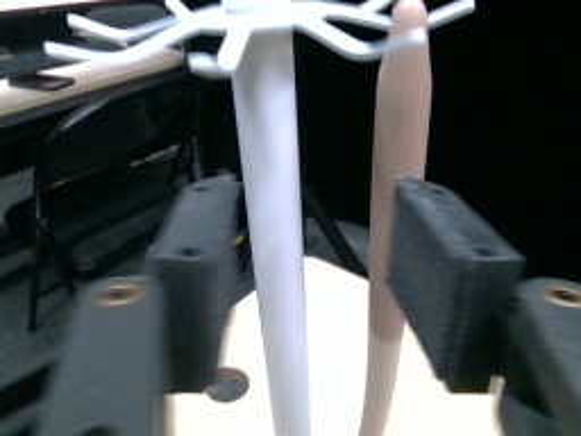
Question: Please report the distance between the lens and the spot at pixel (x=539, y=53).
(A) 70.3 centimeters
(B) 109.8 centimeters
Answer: B

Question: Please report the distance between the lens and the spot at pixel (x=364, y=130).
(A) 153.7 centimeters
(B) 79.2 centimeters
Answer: A

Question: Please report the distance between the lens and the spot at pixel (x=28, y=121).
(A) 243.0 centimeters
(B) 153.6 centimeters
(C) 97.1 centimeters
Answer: C

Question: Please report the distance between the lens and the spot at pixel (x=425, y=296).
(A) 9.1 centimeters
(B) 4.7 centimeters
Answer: A

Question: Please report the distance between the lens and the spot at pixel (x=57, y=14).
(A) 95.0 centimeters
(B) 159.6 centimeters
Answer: B

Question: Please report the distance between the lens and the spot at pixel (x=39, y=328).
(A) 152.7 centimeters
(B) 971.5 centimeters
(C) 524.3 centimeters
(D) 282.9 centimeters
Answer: A

